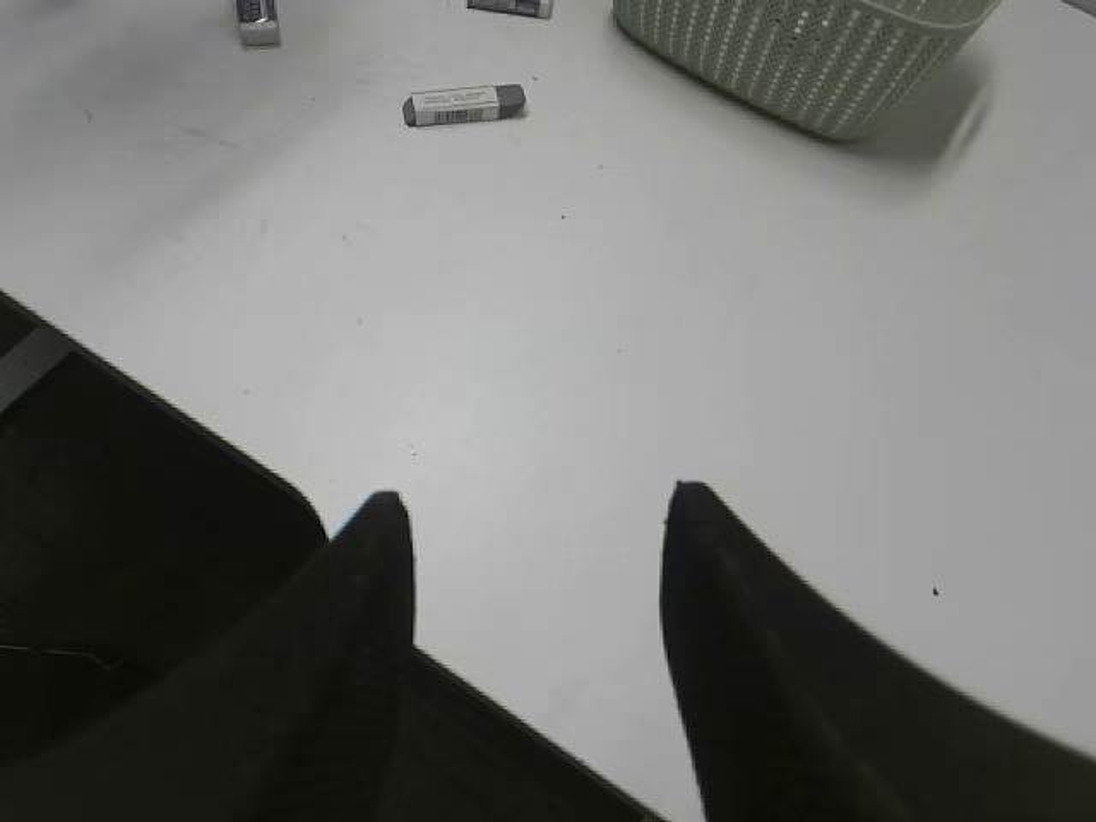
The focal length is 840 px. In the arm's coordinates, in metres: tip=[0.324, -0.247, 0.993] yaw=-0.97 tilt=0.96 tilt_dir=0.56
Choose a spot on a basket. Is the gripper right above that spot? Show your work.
Basket: at (827, 64)
Where the gripper would land: (498, 746)
Offset right in the image ≈ 0.158 m
Offset up in the image ≈ 0.307 m
Image right, in the arm's axes = (cos(yaw), sin(yaw)) = (cos(-0.97), sin(-0.97)) = (0.565, -0.825)
Image up, in the arm's axes = (-sin(yaw), cos(yaw)) = (0.825, 0.565)
Move = offset right · image right + offset up · image up = 0.158 · (0.565, -0.825) + 0.307 · (0.825, 0.565) = (0.343, 0.043) m
Goal = tip + move = (0.324, -0.247) + (0.343, 0.043) = (0.667, -0.204) m
Length of the move = √(0.343² + 0.043²) = 0.346 m
Lined up (within 0.02 m)? 0.346 ≥ 0.02, so no
